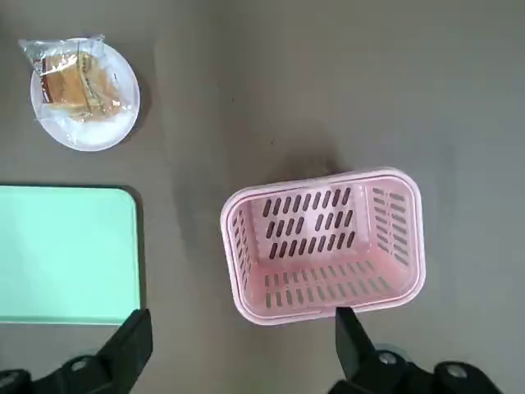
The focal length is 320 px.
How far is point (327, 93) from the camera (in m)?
0.551
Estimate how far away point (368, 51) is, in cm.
53.9
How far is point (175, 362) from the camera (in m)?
0.633
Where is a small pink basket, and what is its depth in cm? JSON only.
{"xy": [317, 245], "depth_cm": 59.6}
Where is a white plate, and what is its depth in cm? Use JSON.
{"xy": [90, 135], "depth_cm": 55.7}
